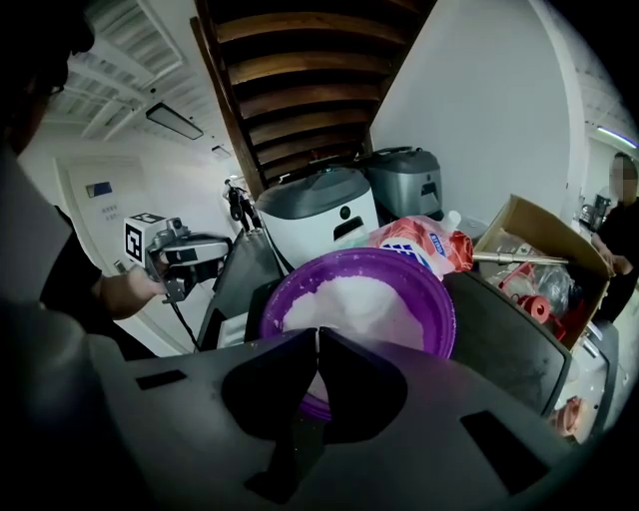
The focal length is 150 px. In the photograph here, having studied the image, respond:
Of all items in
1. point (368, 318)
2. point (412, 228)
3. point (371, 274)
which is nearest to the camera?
point (368, 318)

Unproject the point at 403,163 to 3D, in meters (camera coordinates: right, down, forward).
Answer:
(0.496, -0.530, 0.722)

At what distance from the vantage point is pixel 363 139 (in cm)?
150.8

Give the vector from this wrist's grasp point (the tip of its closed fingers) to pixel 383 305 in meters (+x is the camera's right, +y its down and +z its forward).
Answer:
(0.090, 0.011, 0.069)

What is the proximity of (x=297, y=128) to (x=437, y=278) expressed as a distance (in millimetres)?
1525

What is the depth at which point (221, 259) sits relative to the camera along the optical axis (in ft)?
0.79

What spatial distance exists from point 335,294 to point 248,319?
0.28 meters

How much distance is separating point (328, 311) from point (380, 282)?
0.08 meters

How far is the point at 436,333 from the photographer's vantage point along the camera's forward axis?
0.334 feet

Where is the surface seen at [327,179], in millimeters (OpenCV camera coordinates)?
(37, -278, 518)

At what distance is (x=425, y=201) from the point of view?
828 millimetres

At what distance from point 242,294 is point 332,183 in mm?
1823

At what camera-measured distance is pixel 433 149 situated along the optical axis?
826 mm

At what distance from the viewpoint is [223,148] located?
2.91 meters

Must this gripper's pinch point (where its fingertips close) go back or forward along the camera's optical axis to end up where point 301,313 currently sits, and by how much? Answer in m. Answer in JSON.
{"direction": "forward", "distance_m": 0.074}

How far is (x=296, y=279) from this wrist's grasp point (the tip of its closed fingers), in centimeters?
8.2

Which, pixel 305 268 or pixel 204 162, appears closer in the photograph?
pixel 305 268

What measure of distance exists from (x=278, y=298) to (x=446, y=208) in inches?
54.84

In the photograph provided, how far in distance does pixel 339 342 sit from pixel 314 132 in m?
1.69

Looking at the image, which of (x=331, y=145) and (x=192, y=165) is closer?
(x=331, y=145)

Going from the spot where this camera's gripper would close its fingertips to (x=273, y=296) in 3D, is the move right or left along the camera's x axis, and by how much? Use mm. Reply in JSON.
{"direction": "left", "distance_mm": 44}

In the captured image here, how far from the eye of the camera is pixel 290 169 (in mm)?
1640

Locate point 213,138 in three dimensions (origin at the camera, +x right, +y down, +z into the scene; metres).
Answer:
(-2.335, -2.600, 2.439)

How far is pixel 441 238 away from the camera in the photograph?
0.20m

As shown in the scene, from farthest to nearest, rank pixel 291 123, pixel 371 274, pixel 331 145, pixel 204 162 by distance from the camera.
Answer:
pixel 204 162 > pixel 331 145 > pixel 291 123 > pixel 371 274

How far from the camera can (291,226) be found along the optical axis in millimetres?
549

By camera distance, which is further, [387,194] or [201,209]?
[201,209]
